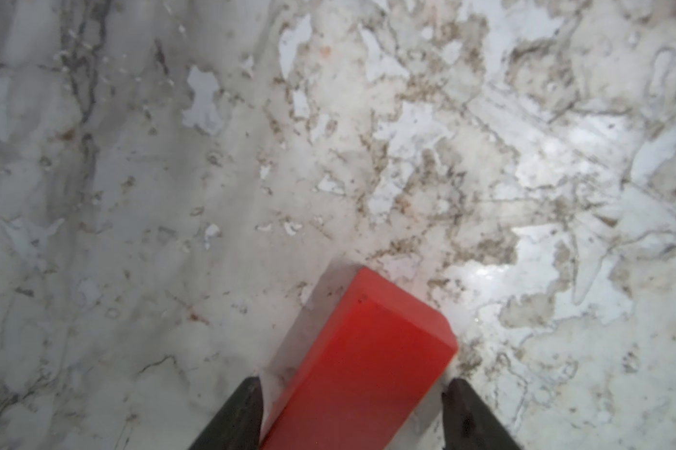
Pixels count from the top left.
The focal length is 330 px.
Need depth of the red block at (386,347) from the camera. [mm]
The camera is separated from the red block at (386,347) by 81 millimetres.
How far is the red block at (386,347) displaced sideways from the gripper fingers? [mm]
Compared with the fingertips, the red block at (386,347) sits off to the side by 9 millimetres right.
